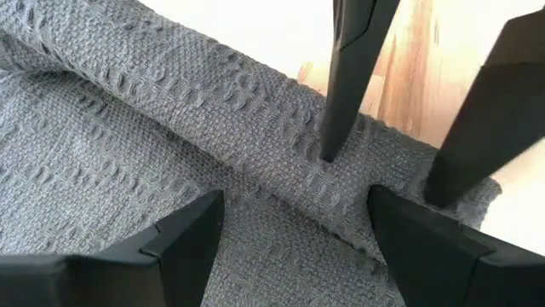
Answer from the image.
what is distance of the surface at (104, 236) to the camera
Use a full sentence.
The surface at (104, 236) is at a depth of 116 mm.

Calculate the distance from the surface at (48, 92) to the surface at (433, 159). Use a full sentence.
Measured in 3D, the distance from the surface at (48, 92) to the surface at (433, 159) is 181 mm.

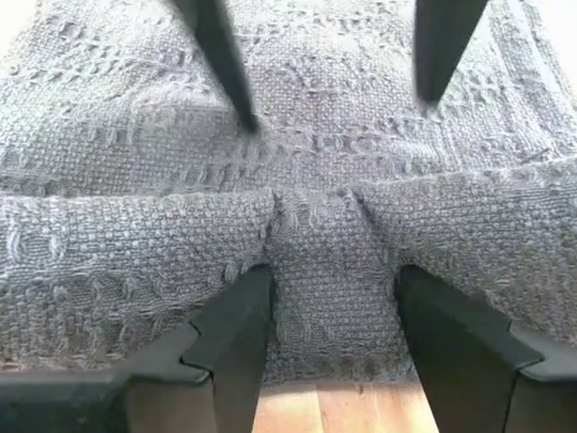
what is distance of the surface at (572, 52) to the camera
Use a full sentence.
The surface at (572, 52) is at a depth of 176 mm.

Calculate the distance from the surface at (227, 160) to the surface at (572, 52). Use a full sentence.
Measured in 3D, the distance from the surface at (227, 160) to the surface at (572, 52) is 166 mm.

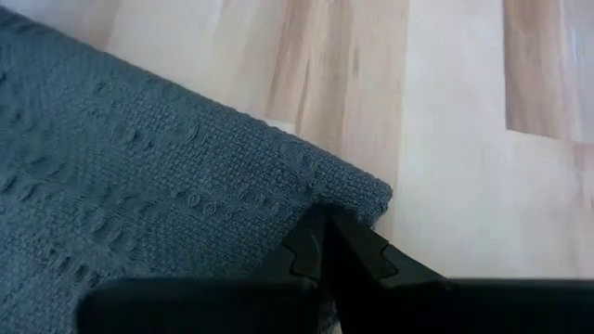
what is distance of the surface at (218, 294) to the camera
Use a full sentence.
The surface at (218, 294) is at a depth of 34 mm.

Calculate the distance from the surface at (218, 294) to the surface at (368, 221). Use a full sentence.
Measured in 3D, the distance from the surface at (218, 294) to the surface at (368, 221) is 77 mm.

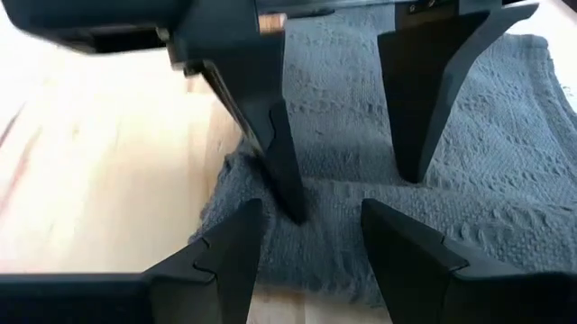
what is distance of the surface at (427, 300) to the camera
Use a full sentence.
The surface at (427, 300) is at a depth of 65 mm.

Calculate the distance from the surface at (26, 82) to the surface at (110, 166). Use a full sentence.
Measured in 3D, the distance from the surface at (26, 82) to the surface at (110, 166) is 70 mm.

